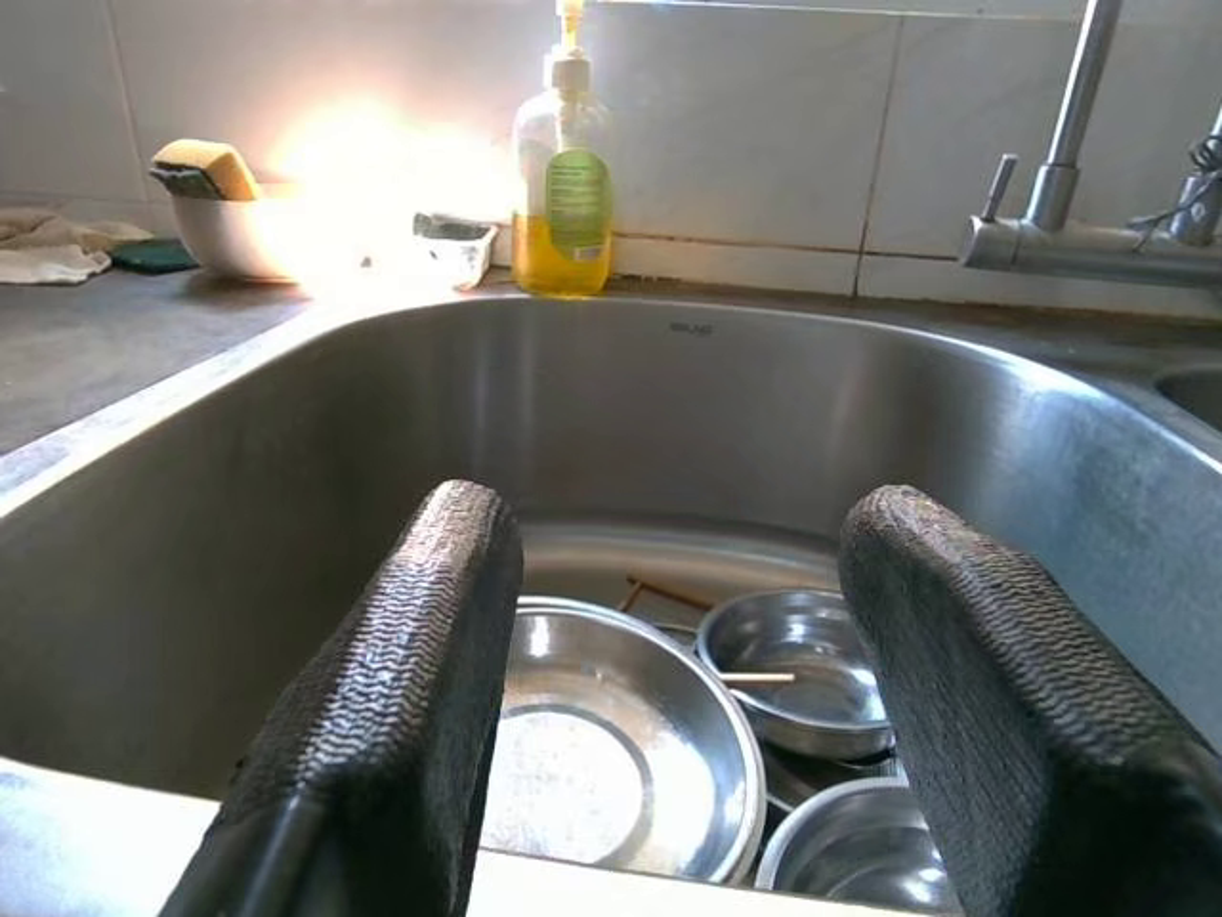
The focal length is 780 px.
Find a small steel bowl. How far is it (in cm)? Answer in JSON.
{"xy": [799, 631], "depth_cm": 48.7}
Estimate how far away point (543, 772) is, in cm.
36.1
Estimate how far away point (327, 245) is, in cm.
53.7
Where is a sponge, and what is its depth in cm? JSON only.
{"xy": [210, 170], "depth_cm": 48.3}
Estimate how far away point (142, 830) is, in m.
0.13
